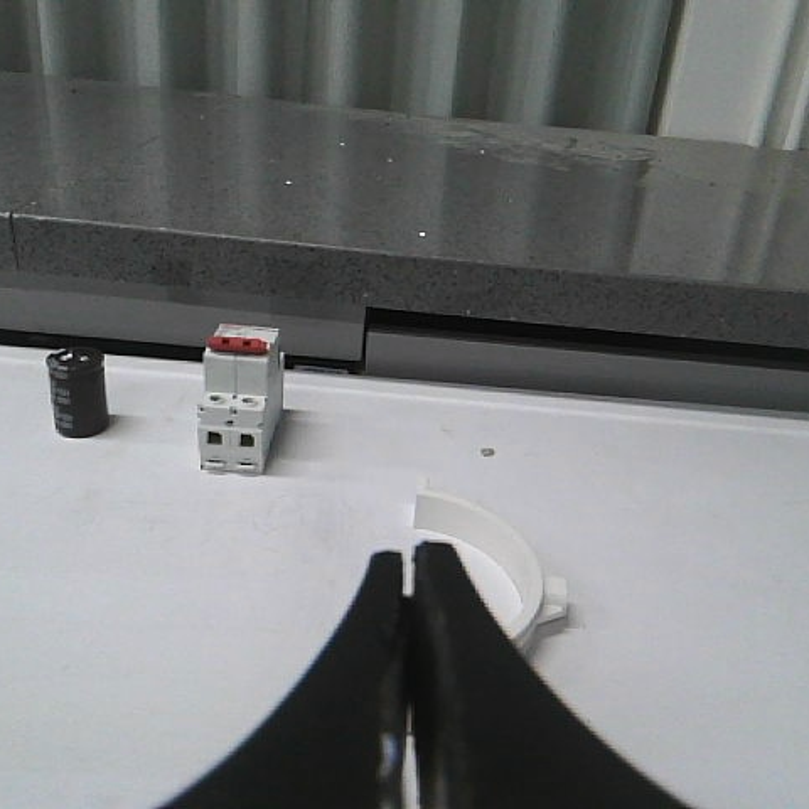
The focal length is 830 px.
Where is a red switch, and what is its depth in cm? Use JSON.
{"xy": [240, 400], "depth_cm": 45.7}
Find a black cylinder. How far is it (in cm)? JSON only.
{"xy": [81, 393], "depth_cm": 47.1}
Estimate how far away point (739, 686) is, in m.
0.357
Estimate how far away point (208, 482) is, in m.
0.460
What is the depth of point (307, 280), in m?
0.549
